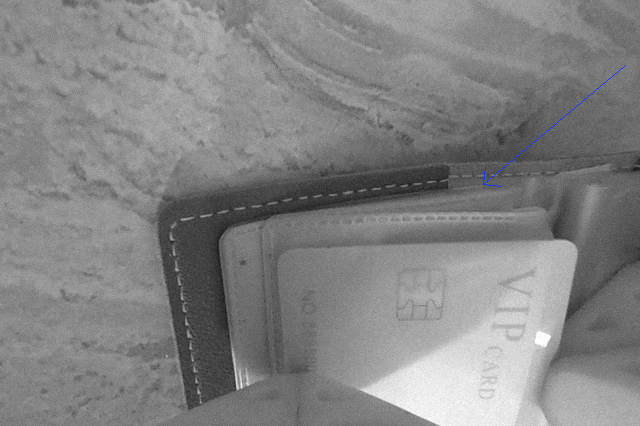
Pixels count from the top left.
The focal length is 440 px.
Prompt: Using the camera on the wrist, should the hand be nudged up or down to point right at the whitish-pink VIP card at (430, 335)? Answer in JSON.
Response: {"answer": "up"}

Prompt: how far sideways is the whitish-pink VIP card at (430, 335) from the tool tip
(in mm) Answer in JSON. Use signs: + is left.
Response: {"left_mm": -26}

